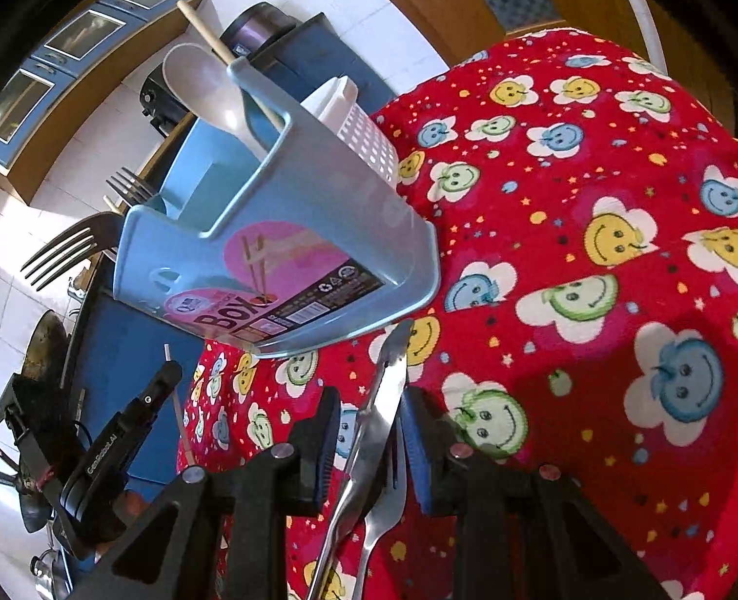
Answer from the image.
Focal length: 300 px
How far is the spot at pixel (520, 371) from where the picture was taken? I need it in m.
0.091 m.

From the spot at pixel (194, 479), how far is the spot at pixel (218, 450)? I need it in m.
0.202 m.

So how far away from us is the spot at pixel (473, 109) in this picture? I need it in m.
0.191 m.

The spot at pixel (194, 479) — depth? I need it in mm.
59 mm.

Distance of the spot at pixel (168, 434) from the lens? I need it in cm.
50.8 cm.

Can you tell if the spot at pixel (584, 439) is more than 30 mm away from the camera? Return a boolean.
True

